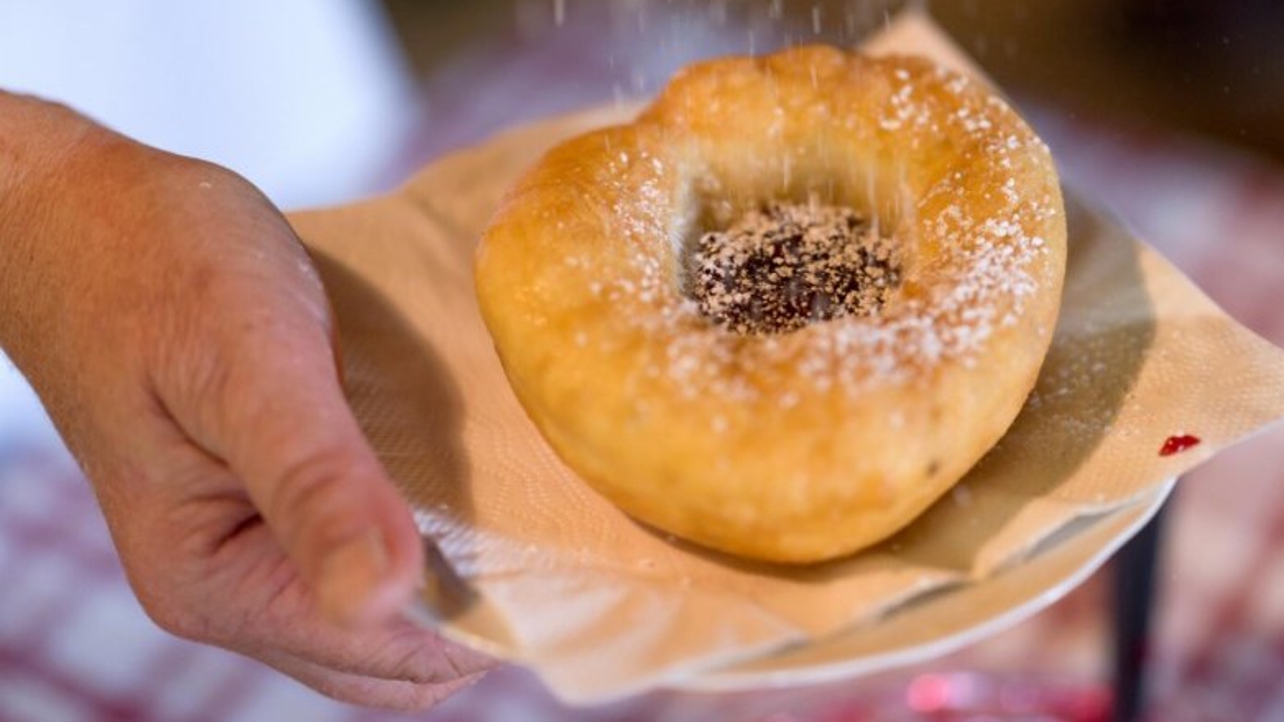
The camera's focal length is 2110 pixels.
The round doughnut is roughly 108 mm across.
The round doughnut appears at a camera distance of 408 mm.
